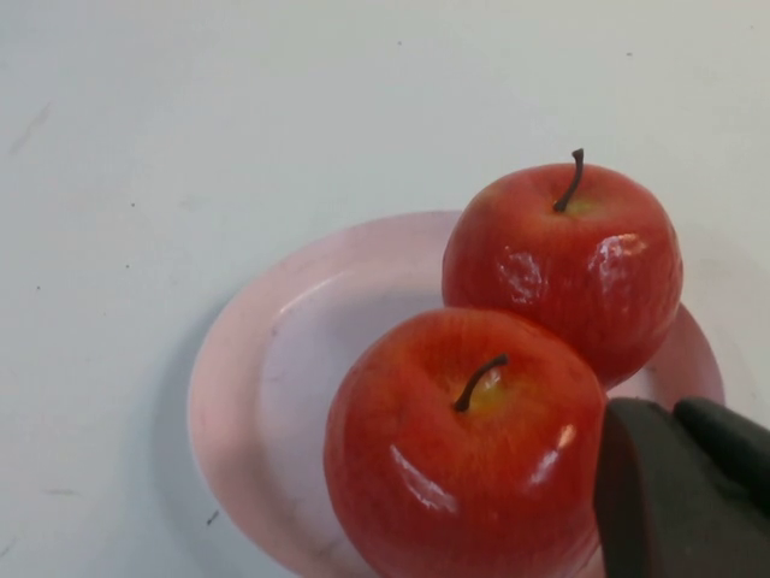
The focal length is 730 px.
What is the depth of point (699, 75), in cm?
45.2
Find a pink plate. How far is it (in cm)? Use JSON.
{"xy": [282, 346], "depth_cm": 29.6}
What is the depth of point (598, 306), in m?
0.218
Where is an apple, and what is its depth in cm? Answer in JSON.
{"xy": [566, 246], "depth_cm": 22.0}
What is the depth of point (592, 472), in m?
0.171
